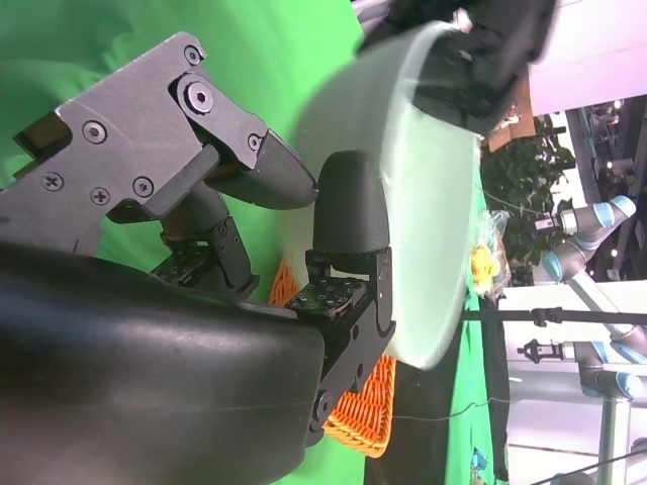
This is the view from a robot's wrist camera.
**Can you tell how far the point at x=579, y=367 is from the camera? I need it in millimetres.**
1326mm.

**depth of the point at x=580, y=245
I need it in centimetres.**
134.3cm.

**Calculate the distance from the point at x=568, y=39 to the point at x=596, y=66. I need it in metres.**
0.260m.

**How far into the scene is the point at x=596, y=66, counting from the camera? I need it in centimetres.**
217.4cm.

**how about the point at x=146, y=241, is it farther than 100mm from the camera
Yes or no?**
Yes.

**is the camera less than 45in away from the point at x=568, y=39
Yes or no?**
No.

